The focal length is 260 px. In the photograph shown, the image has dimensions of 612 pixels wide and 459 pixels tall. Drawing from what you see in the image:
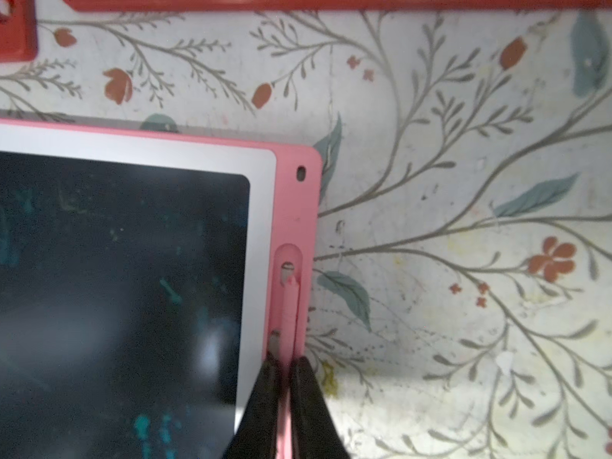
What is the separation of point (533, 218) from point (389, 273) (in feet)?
0.172

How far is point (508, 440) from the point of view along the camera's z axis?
10.7 centimetres

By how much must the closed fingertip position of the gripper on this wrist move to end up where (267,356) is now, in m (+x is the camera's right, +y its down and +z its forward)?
(-0.009, -0.005, 0.000)

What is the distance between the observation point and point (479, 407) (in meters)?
0.105

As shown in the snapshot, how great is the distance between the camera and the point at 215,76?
0.284ft

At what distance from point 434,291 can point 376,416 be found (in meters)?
0.052

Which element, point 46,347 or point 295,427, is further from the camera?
point 46,347

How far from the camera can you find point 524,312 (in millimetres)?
100

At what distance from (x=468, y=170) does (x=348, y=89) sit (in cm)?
4.9

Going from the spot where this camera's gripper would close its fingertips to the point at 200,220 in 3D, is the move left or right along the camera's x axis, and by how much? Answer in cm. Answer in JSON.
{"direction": "left", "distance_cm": 3.1}

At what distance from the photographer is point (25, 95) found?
0.086m

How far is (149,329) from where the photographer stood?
0.093 meters

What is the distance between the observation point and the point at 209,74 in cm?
8.7

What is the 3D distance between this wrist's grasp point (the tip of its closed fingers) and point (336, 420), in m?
0.030

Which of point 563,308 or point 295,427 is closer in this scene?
point 295,427

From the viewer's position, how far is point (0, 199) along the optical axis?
0.086 meters

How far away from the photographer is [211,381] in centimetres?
9.6

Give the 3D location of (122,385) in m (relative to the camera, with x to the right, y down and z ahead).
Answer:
(-0.071, 0.056, 0.096)

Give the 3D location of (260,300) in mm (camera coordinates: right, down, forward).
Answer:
(-17, 24, 92)

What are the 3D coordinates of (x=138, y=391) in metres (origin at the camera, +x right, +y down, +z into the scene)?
(-0.065, 0.059, 0.096)

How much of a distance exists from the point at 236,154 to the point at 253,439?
75mm

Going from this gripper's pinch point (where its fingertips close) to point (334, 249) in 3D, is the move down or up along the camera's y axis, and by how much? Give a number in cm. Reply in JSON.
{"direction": "up", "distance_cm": 4.2}

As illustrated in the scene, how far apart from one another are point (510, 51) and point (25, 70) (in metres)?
0.168

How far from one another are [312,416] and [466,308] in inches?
2.65
